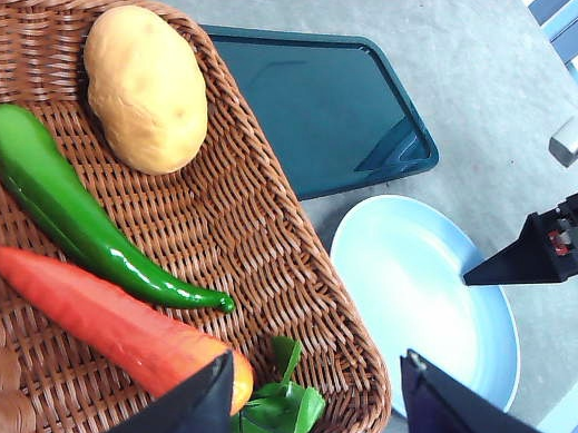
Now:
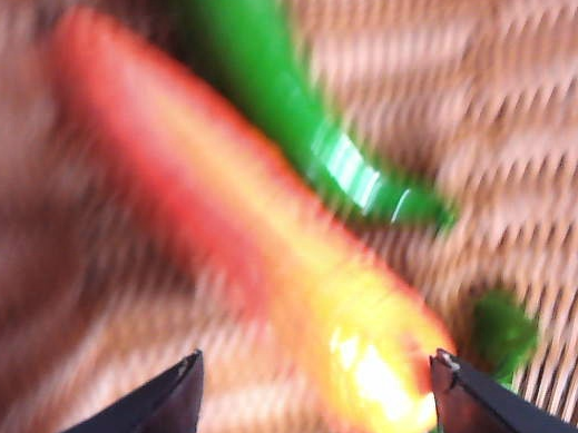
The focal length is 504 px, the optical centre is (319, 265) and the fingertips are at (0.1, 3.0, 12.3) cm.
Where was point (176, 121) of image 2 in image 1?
[64, 285]
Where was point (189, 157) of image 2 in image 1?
[72, 296]
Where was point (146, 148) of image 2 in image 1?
[50, 297]
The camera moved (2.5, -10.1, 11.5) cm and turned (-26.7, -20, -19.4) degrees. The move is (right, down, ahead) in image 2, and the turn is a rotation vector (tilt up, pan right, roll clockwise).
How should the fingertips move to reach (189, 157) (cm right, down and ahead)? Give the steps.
In image 1: (72, 296)
Lens distortion: small
Without the rotation = (72, 296) rotated by (26.7, 20, 19.4) degrees = (294, 2)
Shift in y = 2 - 157 = -155 px
Pixels from centre = 2 - 265 = -263 px
Depth = (focal length × move down - pixels from centre × move ahead) / shift = (504 × (-10.1) - (-263) × 11.5) / (-155) = (-5090.4 - (-3024.5)) / (-155) = -2065.9 / (-155) = 13.3 cm
Right of the camera = (x - centre x) × depth / focal length = (189 - 319) × 13.3 / 504 = -3.4 cm
Down from the camera = (y - centre y) × depth / focal length = (157 - 265) × 13.3 / 504 = -2.9 cm
From the fingertips = (right, down, depth) - fingertips = (-3.4, -2.9, 13.3) - (0.1, 3.0, 12.3) = (-3.5, -5.9, 1.0) cm
Would closing now pinch that exact spot? no
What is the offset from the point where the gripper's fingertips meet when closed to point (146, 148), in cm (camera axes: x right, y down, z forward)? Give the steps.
In image 1: (50, 297)
Lens distortion: small
Without the rotation = (50, 297) rotated by (26.7, 20, 19.4) degrees = (274, -2)
Shift in y = -2 - 148 = -150 px
Pixels from centre = -2 - 265 = -267 px
Depth = (focal length × move down - pixels from centre × move ahead) / shift = (504 × (-10.1) - (-267) × 11.5) / (-150) = (-5090.4 - (-3070.5)) / (-150) = -2019.9 / (-150) = 13.5 cm
Right of the camera = (x - centre x) × depth / focal length = (146 - 319) × 13.5 / 504 = -4.6 cm
Down from the camera = (y - centre y) × depth / focal length = (148 - 265) × 13.5 / 504 = -3.1 cm
From the fingertips = (right, down, depth) - fingertips = (-4.6, -3.1, 13.5) - (0.1, 3.0, 12.3) = (-4.7, -6.1, 1.2) cm
Would closing now pinch that exact spot? no
